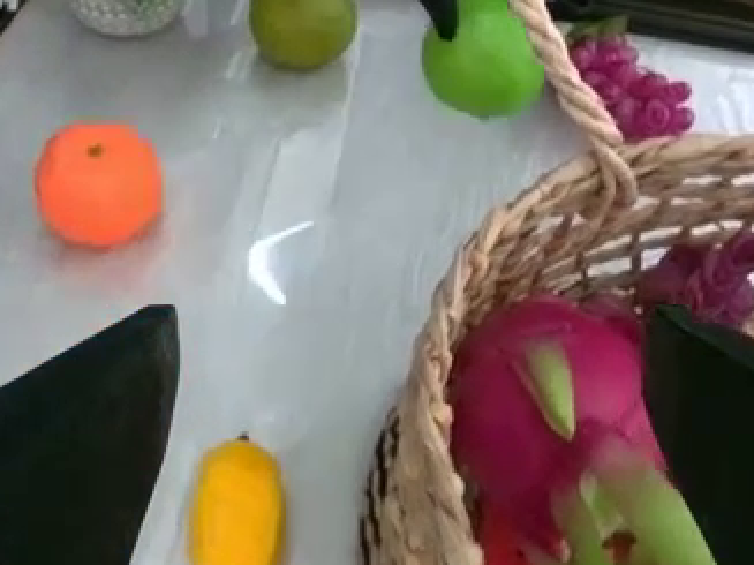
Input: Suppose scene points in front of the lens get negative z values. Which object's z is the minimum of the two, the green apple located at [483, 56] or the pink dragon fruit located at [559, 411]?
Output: the green apple
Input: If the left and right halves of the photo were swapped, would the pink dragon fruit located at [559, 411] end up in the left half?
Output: yes
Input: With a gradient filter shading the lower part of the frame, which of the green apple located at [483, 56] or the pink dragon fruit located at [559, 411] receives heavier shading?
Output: the pink dragon fruit
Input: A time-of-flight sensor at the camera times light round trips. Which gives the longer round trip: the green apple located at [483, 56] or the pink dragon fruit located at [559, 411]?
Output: the green apple
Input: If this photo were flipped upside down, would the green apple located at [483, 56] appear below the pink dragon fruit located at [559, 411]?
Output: yes
